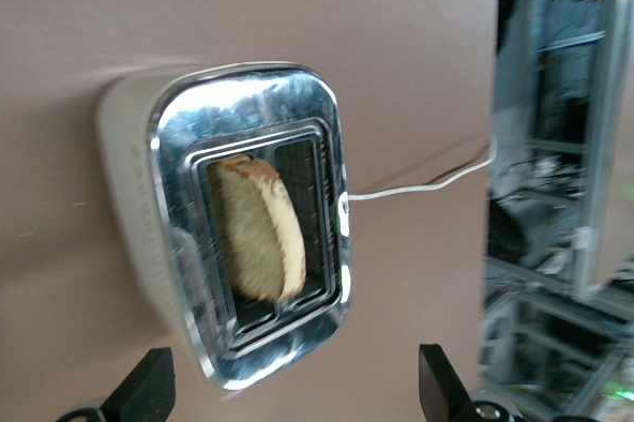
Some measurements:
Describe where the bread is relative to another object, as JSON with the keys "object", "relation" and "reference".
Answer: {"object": "slice of bread", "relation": "in", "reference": "toaster"}
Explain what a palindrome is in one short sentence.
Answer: A palindrome is a word or phrase that reads the same forwards and backwards.
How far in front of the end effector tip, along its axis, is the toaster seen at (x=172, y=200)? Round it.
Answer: 10 centimetres.
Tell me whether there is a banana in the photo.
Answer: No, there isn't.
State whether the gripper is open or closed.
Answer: It is open.
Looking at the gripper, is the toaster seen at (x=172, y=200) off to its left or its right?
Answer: Left.
